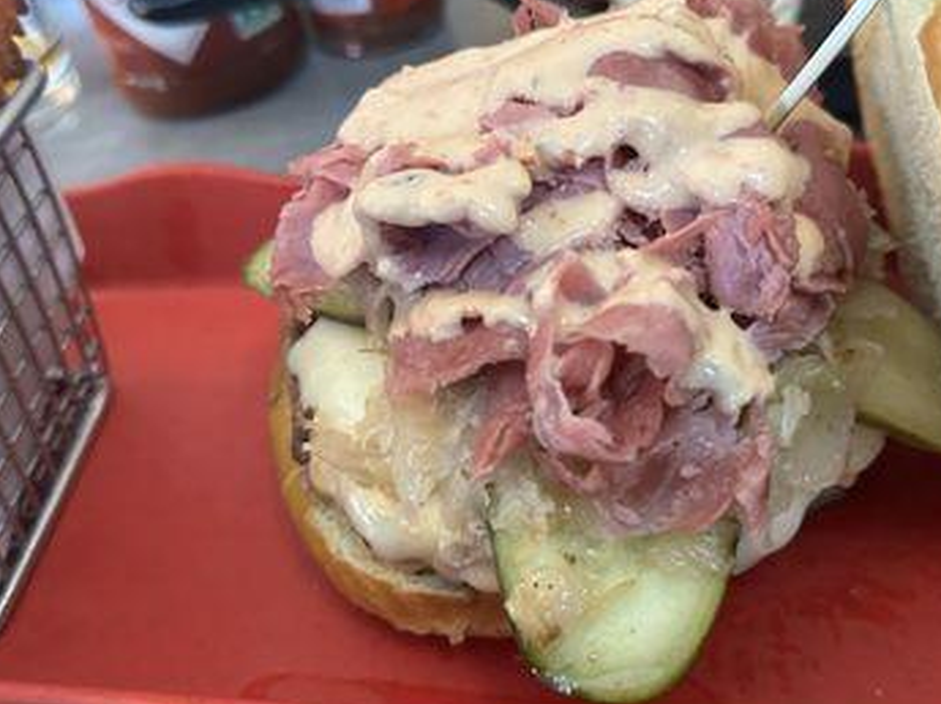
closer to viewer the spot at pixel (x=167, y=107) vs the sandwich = the sandwich
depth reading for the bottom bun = 322 mm
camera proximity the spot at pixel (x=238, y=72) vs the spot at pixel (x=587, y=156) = the spot at pixel (x=587, y=156)
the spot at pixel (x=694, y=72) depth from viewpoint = 321 mm
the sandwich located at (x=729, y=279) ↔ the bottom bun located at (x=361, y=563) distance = 82 mm
